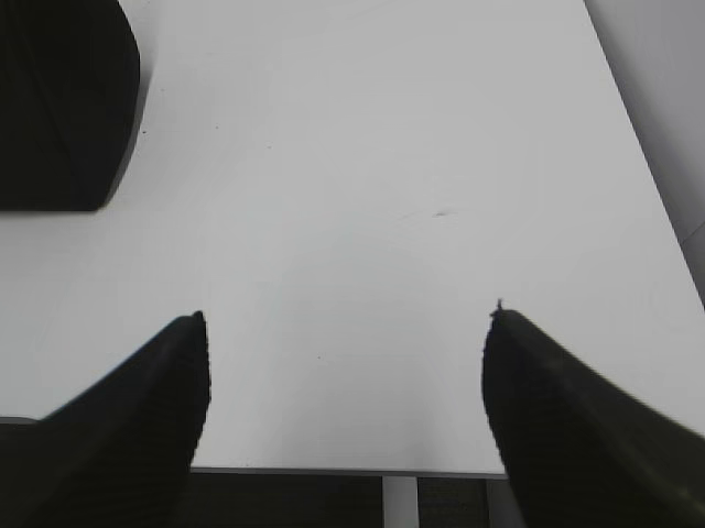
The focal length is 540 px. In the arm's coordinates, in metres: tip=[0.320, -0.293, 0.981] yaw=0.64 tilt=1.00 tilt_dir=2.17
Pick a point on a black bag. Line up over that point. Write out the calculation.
Black bag: pixel (69, 55)
Spot straight below the gripper: (320, 498)
Error right in the picture ≈ -0.159 m
Error up in the picture ≈ 0.237 m
Picture right, in the arm's axes = (cos(yaw), sin(yaw)) = (cos(0.64), sin(0.64)) = (0.802, 0.597)
Picture up, in the arm's axes = (-sin(yaw), cos(yaw)) = (-0.597, 0.802)
Move = error right × picture right + error up × picture up = -0.159 × (0.802, 0.597) + 0.237 × (-0.597, 0.802) = (-0.269, 0.095) m
Target = tip + move = (0.320, -0.293) + (-0.269, 0.095) = (0.051, -0.198) m
Length of the move = √((-0.269)² + 0.095²) = 0.285 m
Already lined up (within 0.02 m)? 0.285 ≥ 0.02, so no
